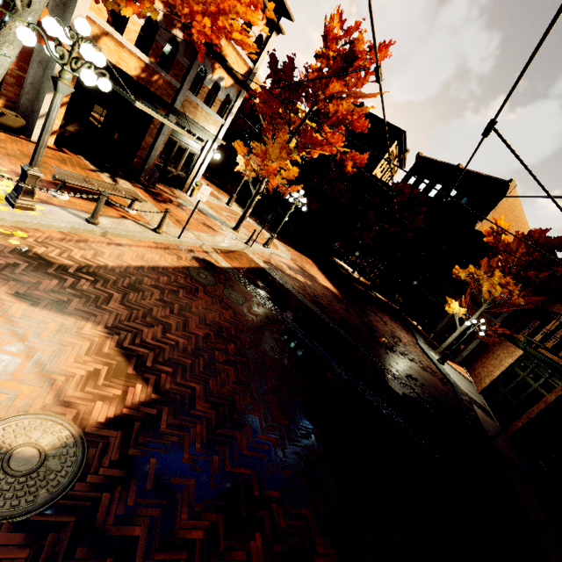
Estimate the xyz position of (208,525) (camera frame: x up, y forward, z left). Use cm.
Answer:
(-280, 321, 83)

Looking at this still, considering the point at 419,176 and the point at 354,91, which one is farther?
the point at 419,176

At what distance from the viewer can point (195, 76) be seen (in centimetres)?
1195

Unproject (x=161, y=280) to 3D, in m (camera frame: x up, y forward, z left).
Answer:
(0.01, 6.91, 2.95)

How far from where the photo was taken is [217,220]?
47.6 ft

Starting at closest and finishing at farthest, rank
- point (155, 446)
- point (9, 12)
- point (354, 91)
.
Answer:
point (155, 446) < point (9, 12) < point (354, 91)

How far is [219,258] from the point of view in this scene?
34.7ft

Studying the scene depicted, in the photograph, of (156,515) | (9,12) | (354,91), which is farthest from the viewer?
(354,91)

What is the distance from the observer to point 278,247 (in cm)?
1880

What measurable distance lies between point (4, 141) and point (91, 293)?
6.56m

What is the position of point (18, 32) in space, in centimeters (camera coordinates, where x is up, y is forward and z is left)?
(383, 432, 403)

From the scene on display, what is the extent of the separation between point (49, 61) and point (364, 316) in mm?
17144

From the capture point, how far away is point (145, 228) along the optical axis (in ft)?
27.9

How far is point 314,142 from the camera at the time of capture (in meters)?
12.6

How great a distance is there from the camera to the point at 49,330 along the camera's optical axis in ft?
13.3

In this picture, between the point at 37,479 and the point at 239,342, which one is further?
the point at 239,342

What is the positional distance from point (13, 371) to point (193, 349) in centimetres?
265

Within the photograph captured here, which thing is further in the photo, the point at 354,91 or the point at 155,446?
the point at 354,91

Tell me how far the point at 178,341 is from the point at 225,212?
43.9ft

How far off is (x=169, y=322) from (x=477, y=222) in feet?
92.5

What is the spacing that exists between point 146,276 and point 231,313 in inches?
90.8

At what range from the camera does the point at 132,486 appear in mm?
3100

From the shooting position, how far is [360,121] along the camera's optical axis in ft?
43.2
